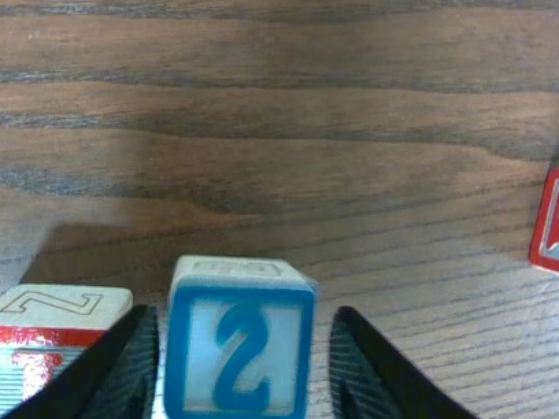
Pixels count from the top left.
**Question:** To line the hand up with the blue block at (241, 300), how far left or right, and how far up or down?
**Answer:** 0.001 meters right, 0.010 meters up

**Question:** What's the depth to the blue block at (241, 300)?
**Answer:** 0.089 meters

